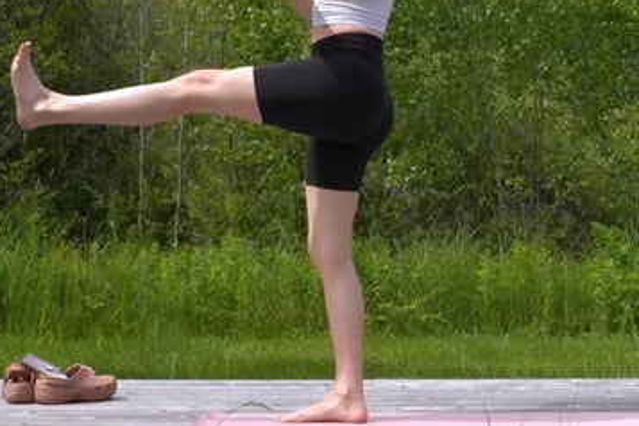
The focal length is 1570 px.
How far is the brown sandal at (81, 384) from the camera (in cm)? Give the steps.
Edge pixels: (33, 386), (117, 381)
Actual size: about 25.2 cm
Size in pixels = sqrt((117 - 33)^2 + (386 - 381)^2) = 84 px
Depth = focal length * actual size / size in pixels = 1570 * 25.2 / 84 = 471.0 cm
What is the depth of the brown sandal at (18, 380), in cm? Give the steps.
Edge pixels: (18, 361), (18, 404)
Actual size: about 12.8 cm
Size in pixels = 404 - 361 = 43 px
Depth = focal length * actual size / size in pixels = 1570 * 12.8 / 43 = 467.3 cm
